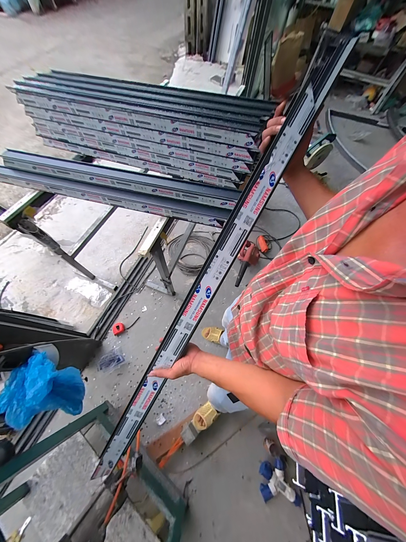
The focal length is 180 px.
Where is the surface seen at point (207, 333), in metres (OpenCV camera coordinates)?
(0.035, 0.446, 1.311)

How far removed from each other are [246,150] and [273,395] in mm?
780

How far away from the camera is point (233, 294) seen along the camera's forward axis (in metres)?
1.444

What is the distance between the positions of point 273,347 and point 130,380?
1195mm

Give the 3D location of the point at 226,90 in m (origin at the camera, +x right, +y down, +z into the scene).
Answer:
(0.264, -2.004, 2.036)

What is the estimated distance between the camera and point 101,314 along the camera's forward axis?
1361 millimetres

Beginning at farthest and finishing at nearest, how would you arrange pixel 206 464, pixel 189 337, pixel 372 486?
pixel 206 464 → pixel 189 337 → pixel 372 486

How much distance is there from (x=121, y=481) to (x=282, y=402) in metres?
0.893

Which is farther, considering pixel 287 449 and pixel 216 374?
pixel 216 374

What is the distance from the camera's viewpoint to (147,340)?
1285mm

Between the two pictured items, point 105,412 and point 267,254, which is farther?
point 267,254

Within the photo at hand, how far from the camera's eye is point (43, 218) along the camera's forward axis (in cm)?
160.5

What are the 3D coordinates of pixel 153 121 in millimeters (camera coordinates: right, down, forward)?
(-193, -581, 714)

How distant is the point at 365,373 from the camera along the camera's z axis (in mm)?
153

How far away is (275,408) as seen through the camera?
31.9 cm

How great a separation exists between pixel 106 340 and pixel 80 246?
668mm

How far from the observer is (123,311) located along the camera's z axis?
1.379 m

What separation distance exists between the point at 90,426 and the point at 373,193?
4.805 ft

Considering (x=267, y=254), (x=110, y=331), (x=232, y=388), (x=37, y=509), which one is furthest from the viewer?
(x=267, y=254)

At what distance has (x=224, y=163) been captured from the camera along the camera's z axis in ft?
2.542

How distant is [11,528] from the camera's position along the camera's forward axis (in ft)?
2.933

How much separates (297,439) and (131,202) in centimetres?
86.8

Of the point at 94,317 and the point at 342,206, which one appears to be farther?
the point at 94,317
